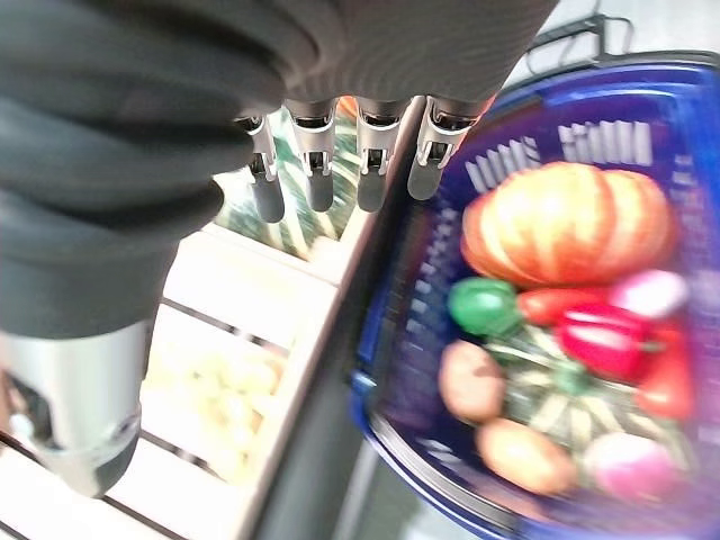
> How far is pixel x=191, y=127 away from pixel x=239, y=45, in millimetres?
13 mm
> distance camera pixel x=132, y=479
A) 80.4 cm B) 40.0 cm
B
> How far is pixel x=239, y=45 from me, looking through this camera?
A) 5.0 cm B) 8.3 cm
A
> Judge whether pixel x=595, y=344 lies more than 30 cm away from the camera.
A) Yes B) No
A
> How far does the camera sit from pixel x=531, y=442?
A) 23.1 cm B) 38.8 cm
B
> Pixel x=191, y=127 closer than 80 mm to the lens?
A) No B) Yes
B
